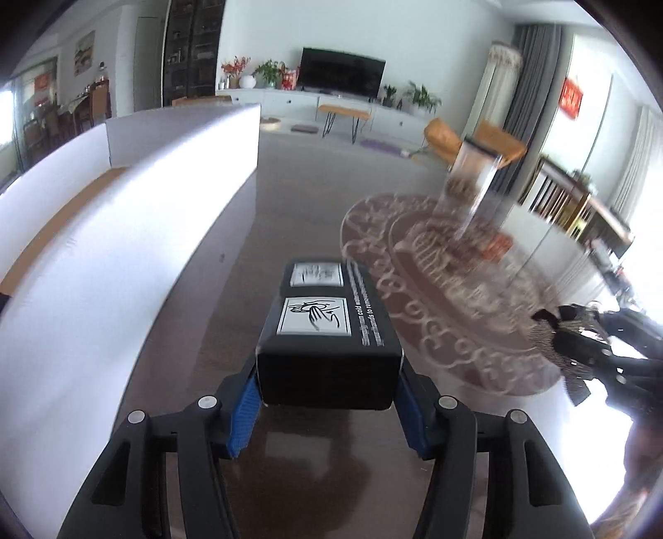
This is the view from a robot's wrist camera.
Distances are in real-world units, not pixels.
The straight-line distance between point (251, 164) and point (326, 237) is 172 mm.
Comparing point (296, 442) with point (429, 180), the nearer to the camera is point (296, 442).
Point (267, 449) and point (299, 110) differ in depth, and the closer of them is point (267, 449).
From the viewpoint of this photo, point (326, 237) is 259 mm away.
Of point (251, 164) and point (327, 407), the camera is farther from point (251, 164).
